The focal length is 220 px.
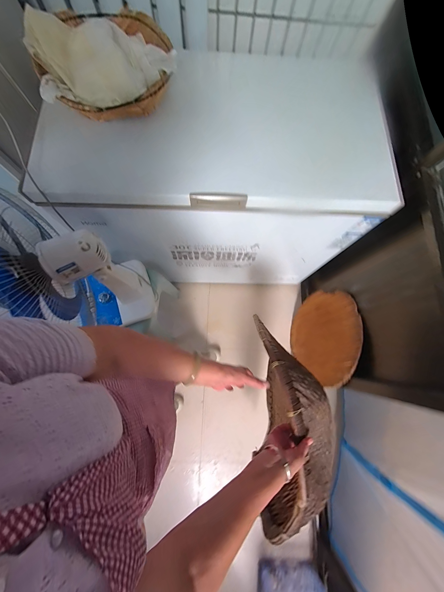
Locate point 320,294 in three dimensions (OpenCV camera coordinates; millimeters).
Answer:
(518, -6, 1172)

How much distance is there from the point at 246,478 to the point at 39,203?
2.771 feet

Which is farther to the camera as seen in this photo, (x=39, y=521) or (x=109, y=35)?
(x=109, y=35)

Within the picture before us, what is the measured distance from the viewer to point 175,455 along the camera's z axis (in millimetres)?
1225

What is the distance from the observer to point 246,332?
52.81 inches

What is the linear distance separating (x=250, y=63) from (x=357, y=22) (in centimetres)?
40.0

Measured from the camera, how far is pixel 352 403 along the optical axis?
3.969 feet

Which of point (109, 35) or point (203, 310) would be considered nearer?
point (109, 35)

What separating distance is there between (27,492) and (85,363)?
136 mm

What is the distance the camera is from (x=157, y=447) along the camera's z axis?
46.6cm

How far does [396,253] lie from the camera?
78.8 centimetres

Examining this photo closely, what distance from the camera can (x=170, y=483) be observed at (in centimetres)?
117.0

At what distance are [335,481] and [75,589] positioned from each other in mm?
1596

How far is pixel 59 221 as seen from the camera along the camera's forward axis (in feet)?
2.272

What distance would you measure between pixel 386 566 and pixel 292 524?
3.403ft

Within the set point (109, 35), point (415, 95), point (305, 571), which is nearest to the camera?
point (109, 35)

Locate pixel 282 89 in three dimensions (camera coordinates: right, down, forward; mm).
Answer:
(246, -845, 908)

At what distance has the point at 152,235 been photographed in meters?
0.833

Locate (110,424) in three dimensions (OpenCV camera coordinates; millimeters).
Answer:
(-130, 150, 260)

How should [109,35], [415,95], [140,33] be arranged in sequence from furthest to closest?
[415,95]
[140,33]
[109,35]

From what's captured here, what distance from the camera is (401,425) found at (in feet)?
2.881

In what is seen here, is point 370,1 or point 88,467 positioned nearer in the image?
point 88,467

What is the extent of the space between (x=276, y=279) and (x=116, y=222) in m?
0.889
